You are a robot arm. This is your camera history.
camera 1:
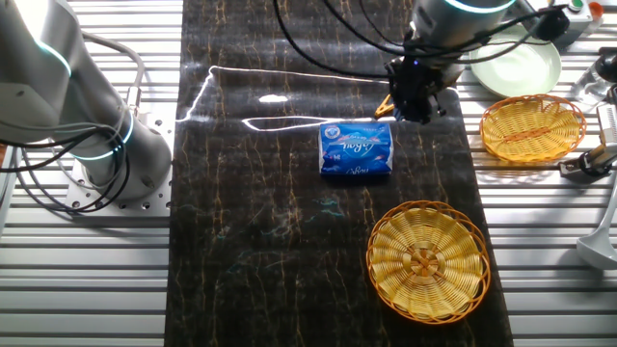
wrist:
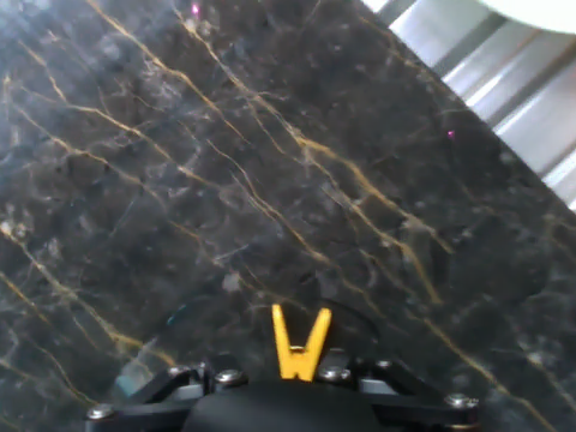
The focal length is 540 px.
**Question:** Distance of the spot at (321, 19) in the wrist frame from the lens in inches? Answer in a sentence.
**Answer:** Relative to the camera, the spot at (321, 19) in the wrist frame sits at a depth of 11.0 in.

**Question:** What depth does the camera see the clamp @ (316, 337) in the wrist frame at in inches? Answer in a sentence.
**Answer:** The photo places the clamp @ (316, 337) in the wrist frame at a depth of 11.4 in.

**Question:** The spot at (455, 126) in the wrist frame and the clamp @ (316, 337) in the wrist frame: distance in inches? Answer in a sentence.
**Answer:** The Euclidean distance from the spot at (455, 126) in the wrist frame to the clamp @ (316, 337) in the wrist frame measures 5.3 in.

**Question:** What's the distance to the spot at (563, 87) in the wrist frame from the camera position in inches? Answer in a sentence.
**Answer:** The distance between the lens and the spot at (563, 87) in the wrist frame is 11.2 in.

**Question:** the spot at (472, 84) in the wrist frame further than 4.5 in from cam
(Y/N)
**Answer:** Y.

